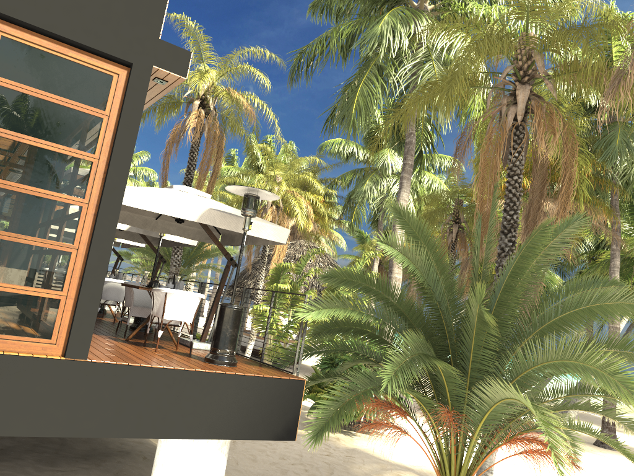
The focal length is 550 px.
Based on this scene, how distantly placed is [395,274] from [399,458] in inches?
198

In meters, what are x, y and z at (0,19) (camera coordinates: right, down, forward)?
(-2.86, -1.87, 4.95)

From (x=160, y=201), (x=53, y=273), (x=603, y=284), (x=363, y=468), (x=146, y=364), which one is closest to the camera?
(x=53, y=273)

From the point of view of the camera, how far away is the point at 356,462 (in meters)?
10.1

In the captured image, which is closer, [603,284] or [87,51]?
[87,51]

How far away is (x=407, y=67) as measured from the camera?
49.6ft

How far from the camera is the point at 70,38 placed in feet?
17.1

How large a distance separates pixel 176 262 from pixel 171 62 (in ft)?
53.7

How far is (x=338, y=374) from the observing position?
801cm

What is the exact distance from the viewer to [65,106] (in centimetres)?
524

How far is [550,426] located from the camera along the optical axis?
17.5 ft

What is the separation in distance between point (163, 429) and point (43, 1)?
4280 millimetres

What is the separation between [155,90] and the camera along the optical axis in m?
6.31

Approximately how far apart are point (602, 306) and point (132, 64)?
583 centimetres

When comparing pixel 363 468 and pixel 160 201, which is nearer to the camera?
pixel 160 201

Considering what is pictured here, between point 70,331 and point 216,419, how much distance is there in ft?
5.92

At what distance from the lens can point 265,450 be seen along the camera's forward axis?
9982 millimetres

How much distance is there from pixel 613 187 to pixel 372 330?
1521 centimetres

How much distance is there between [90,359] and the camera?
17.2 feet

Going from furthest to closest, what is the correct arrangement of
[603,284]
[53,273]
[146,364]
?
[603,284]
[146,364]
[53,273]

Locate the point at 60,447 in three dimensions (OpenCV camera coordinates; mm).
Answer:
(-3744, 3211, 8009)

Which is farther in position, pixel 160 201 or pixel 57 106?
pixel 160 201

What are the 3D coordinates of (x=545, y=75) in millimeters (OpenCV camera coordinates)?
(4370, -2905, 10487)
